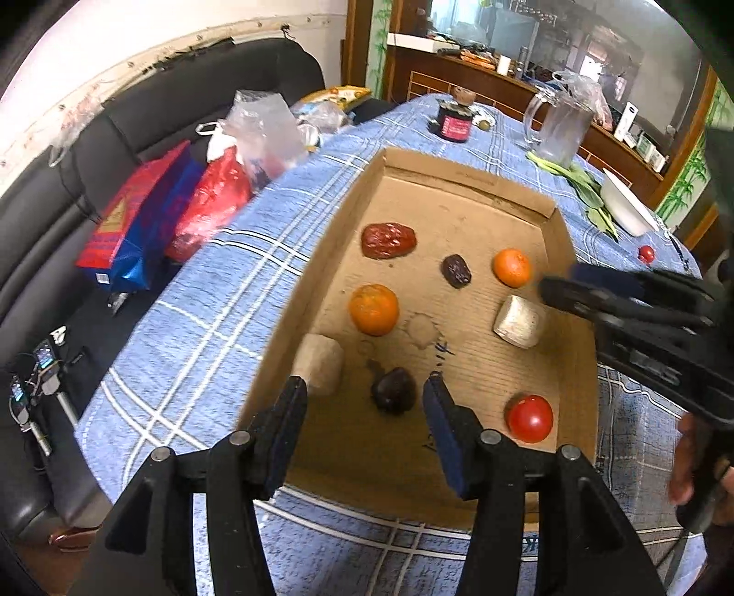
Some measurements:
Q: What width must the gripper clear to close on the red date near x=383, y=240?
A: 2.8 centimetres
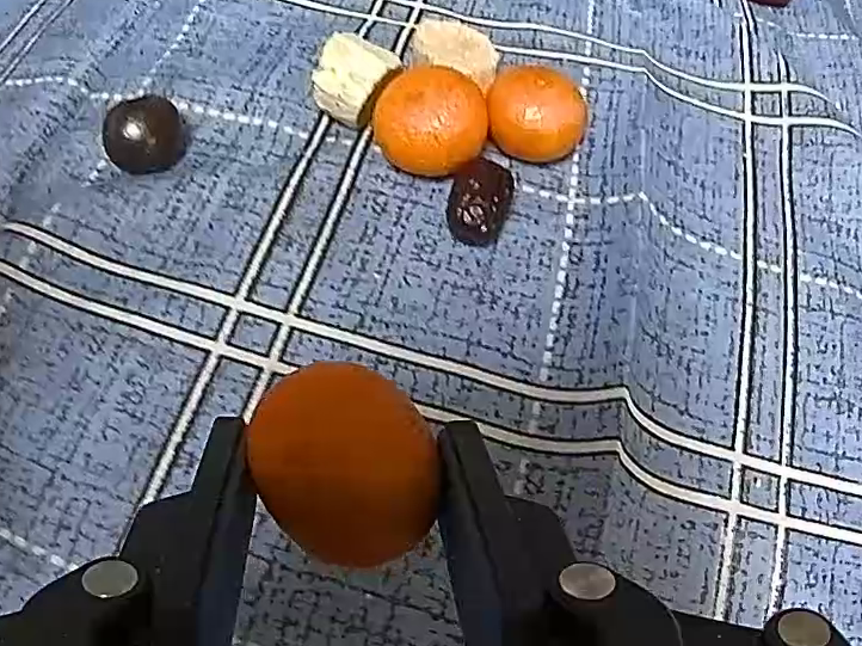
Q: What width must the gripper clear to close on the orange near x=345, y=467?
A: 2.6 centimetres
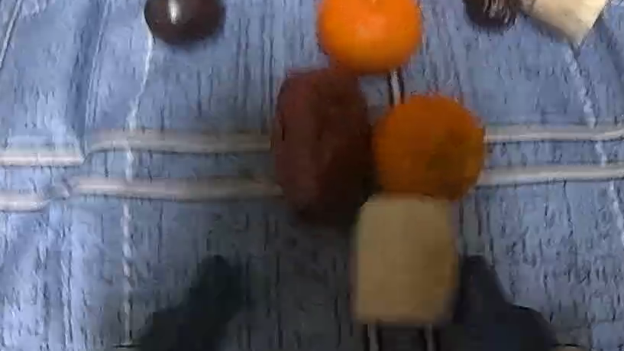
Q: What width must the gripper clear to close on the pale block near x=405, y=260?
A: 2.5 centimetres
